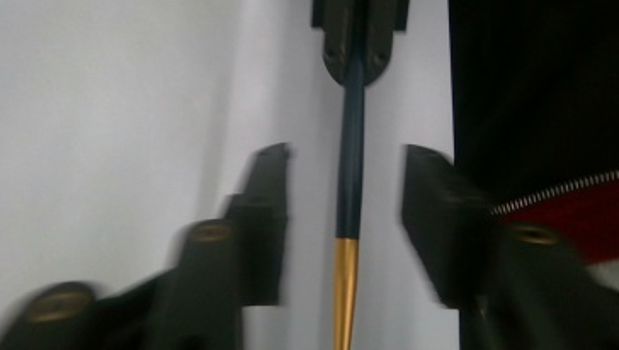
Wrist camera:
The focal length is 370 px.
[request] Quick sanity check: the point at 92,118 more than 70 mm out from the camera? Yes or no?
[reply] Yes.
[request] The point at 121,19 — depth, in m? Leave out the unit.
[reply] 0.178
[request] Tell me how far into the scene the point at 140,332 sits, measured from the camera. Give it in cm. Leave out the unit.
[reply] 6.5
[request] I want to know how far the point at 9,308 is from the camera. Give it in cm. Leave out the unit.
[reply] 14.6
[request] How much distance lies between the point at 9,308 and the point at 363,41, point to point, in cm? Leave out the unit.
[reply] 17.0
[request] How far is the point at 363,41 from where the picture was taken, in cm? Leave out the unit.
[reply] 12.4
